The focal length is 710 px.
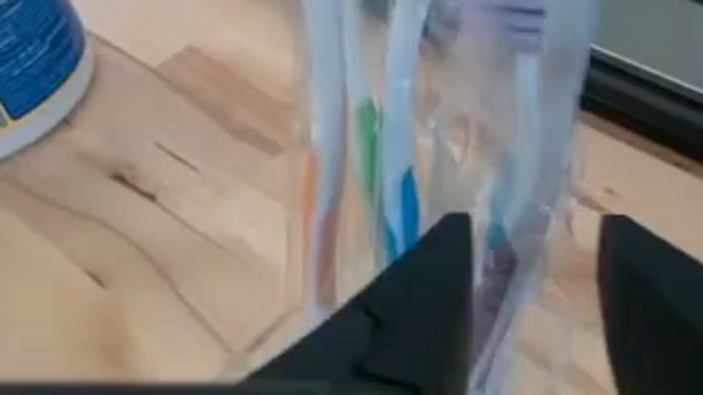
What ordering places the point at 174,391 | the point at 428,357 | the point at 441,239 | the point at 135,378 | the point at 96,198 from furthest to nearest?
1. the point at 96,198
2. the point at 135,378
3. the point at 441,239
4. the point at 428,357
5. the point at 174,391

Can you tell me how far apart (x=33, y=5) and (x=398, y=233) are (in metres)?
0.228

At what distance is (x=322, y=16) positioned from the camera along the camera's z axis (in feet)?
0.403

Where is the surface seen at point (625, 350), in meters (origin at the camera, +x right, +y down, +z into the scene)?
(0.035, 0.020, 0.088)

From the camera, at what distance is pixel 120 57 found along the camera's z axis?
364mm

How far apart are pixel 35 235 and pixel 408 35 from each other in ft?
0.728

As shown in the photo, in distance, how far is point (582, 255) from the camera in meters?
0.259

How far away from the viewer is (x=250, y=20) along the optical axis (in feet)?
1.227

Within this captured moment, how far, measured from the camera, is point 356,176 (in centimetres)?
13.8

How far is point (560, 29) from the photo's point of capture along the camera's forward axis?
0.104 metres

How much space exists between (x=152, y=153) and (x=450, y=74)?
0.727ft

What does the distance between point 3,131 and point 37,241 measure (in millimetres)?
53

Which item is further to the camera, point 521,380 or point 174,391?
point 521,380

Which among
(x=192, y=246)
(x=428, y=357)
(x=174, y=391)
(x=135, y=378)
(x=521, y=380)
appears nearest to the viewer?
(x=174, y=391)

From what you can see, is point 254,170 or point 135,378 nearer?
point 135,378

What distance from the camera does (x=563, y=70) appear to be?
107 mm

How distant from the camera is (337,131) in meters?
0.133

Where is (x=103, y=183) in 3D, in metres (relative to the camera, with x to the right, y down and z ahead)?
(-0.100, -0.007, 0.310)

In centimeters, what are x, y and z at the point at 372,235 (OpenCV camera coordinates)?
(0.5, 0.7, 14.3)

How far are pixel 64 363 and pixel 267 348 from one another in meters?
0.067

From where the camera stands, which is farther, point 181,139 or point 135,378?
point 181,139

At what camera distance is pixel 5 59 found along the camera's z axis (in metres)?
0.297

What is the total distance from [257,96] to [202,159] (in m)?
0.042
